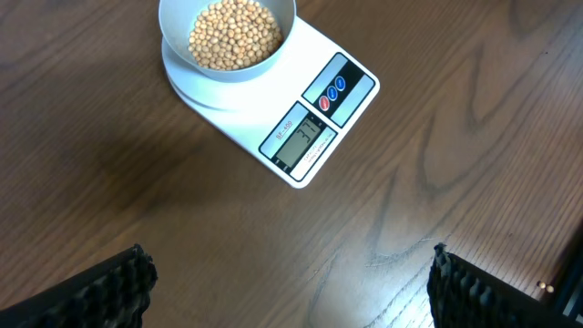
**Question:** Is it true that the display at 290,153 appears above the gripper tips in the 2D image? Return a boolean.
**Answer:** True.

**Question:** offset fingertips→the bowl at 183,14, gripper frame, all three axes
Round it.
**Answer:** 0.11m left, then 0.08m up, then 0.25m forward.

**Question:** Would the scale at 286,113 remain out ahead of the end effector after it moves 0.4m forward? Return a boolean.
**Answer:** False

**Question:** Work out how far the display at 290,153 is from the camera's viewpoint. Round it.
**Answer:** Approximately 0.30m.

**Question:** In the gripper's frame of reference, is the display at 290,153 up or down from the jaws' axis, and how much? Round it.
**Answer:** 0.05m down.

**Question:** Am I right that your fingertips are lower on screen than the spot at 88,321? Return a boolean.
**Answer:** False.

